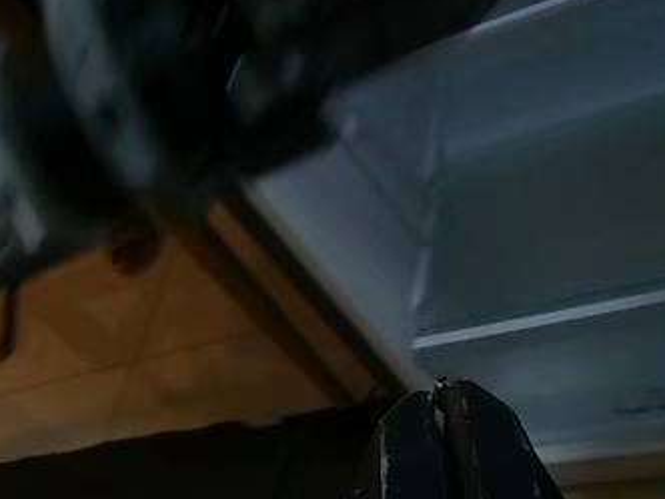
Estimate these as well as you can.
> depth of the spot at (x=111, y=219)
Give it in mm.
213 mm.
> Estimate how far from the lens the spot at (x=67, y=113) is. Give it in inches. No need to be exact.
8 in.
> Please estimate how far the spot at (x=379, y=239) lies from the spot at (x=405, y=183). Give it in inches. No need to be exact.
3 in.
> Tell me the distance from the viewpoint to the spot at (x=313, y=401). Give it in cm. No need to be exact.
98 cm.
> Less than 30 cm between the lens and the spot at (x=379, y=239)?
No.
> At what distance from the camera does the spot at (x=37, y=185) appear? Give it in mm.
197 mm.
